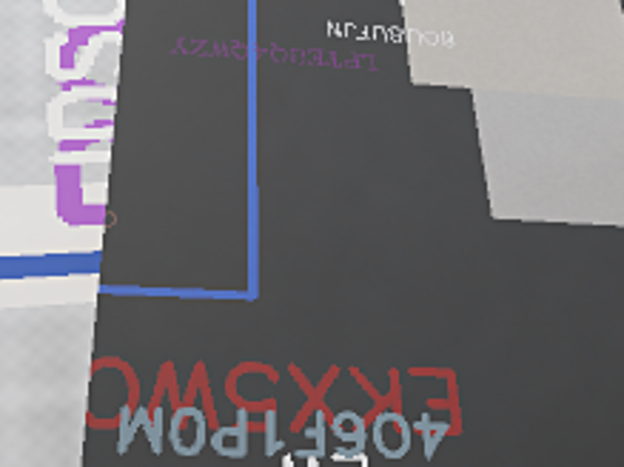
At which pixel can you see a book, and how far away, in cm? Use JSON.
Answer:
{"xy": [522, 286], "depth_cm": 12.1}

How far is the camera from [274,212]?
12.2cm

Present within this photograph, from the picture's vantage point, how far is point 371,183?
12.6cm

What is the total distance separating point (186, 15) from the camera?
136mm

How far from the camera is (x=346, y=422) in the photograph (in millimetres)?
109

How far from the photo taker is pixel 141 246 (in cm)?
11.6
